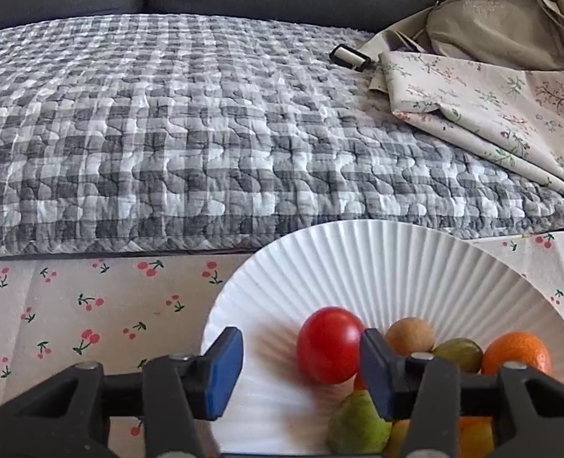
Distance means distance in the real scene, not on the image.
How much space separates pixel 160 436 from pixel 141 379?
1.08 inches

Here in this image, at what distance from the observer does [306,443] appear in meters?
0.18

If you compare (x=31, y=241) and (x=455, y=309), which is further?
(x=31, y=241)

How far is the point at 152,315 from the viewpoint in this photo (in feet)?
0.83

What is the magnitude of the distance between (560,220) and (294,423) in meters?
0.29

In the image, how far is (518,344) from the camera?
0.19 meters

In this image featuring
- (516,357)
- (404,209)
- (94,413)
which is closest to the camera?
(94,413)

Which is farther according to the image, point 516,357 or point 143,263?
point 143,263

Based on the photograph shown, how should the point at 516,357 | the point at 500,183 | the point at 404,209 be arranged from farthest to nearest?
the point at 500,183 → the point at 404,209 → the point at 516,357

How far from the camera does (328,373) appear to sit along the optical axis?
0.19 meters

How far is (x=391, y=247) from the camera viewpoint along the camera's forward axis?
0.27 metres

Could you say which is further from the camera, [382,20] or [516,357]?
[382,20]

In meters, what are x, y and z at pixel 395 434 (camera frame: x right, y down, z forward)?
(0.051, 0.093, 0.173)

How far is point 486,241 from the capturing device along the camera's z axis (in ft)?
1.03

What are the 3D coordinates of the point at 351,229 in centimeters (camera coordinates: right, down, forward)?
(4.3, 0.0, 26.7)

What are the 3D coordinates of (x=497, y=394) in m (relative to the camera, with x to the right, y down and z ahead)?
(0.049, 0.038, 0.083)

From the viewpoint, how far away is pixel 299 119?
0.35 metres

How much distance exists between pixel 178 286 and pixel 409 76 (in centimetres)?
32.3

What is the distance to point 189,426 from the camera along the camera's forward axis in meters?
0.07

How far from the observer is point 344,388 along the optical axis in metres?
0.21

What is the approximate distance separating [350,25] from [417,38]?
0.391ft

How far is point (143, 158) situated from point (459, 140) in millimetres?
263

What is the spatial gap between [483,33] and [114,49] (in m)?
0.52
